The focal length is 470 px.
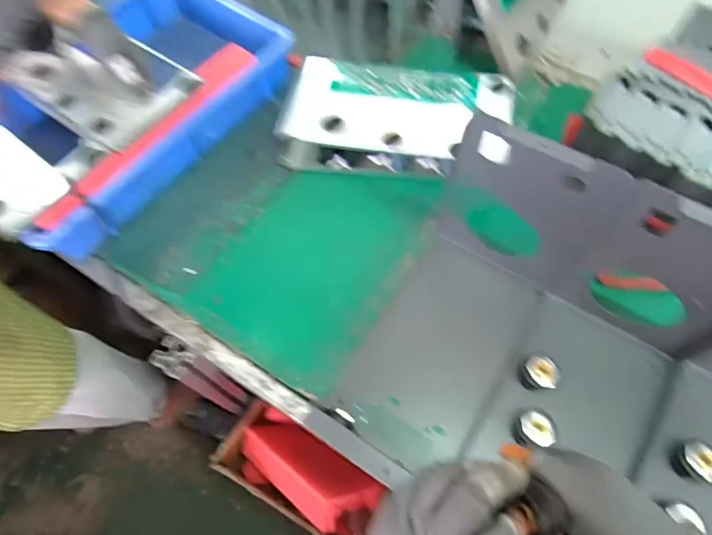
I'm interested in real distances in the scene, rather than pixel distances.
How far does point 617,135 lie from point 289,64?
0.470 meters

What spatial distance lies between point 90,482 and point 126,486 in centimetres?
12.3

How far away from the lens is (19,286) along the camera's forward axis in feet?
3.473

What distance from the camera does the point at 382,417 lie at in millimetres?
508

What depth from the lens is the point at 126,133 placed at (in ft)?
1.914

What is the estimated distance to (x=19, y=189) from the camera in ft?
1.837

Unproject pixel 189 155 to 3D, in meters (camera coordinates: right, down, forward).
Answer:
(-0.223, -0.150, 0.635)

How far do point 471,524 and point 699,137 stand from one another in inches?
17.16

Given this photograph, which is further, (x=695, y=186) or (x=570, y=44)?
(x=570, y=44)

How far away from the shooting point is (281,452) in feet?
2.506

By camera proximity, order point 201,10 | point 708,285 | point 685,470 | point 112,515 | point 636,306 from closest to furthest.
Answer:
point 708,285, point 685,470, point 636,306, point 201,10, point 112,515

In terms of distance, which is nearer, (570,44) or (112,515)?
(570,44)

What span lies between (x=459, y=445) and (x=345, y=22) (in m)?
0.675

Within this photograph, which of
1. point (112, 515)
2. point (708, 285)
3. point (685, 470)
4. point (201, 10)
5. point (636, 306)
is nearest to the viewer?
point (708, 285)

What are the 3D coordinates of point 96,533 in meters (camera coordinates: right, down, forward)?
(-0.621, 0.635, 1.131)

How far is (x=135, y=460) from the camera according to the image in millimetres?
1165

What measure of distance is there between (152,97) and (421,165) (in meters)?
0.363

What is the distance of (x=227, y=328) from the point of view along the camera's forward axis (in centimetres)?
56.4

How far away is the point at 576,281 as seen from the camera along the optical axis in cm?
53.8

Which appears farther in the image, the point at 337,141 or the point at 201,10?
the point at 201,10

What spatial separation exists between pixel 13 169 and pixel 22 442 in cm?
105.4

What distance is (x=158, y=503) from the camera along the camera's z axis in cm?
116.8

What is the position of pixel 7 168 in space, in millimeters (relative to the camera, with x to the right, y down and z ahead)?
(-415, -118, 564)
